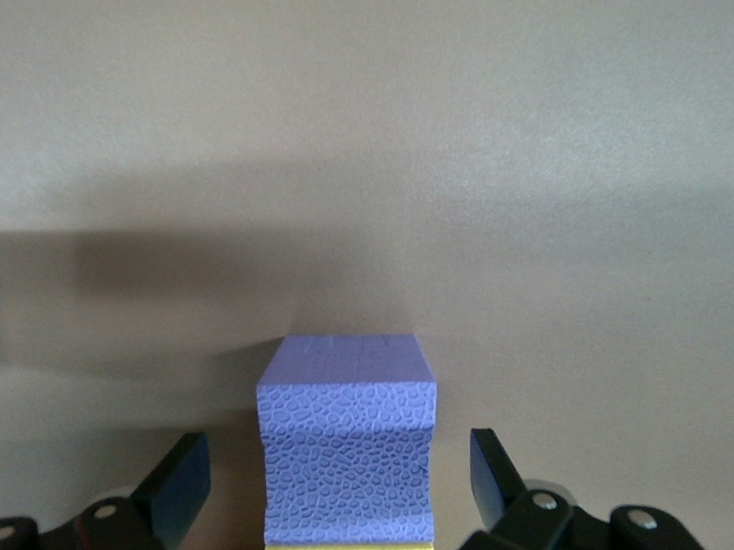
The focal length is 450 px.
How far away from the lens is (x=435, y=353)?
20.5 centimetres

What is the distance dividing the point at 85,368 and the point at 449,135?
0.195 metres

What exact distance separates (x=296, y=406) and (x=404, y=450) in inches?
1.52

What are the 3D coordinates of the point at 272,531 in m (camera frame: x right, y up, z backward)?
(-0.033, -0.087, -0.150)

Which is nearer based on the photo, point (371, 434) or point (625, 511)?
point (625, 511)

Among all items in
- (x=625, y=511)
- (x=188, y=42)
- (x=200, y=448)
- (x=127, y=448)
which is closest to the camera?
(x=625, y=511)

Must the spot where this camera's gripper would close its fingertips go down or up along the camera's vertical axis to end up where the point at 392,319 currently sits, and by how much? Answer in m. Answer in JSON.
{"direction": "up", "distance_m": 0.041}

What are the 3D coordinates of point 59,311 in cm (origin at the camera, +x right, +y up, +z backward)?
(-14.1, -1.5, -19.9)

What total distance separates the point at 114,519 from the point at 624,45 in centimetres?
24.2

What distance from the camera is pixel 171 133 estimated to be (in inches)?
7.42

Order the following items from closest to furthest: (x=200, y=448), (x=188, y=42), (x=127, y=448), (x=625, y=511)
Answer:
1. (x=625, y=511)
2. (x=200, y=448)
3. (x=188, y=42)
4. (x=127, y=448)

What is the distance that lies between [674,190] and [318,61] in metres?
0.166

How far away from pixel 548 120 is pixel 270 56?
12.2cm

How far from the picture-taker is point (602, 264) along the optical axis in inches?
7.89

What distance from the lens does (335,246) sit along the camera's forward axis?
0.647 feet

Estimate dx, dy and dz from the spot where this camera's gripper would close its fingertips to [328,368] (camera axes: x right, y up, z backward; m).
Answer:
(-0.004, 0.027, 0.004)

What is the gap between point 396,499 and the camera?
14.8cm

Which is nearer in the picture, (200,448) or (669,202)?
(200,448)

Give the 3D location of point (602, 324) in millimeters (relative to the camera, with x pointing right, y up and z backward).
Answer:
(108, -22, -205)

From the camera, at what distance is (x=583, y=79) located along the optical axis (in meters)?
0.188

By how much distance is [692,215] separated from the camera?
19.8cm

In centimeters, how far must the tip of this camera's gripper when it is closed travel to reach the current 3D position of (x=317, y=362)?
2.9

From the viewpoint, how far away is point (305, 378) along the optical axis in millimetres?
150

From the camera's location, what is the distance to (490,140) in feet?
0.628

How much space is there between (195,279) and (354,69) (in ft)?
0.375

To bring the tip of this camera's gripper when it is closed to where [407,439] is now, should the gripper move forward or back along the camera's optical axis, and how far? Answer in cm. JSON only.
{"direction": "back", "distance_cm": 1.8}
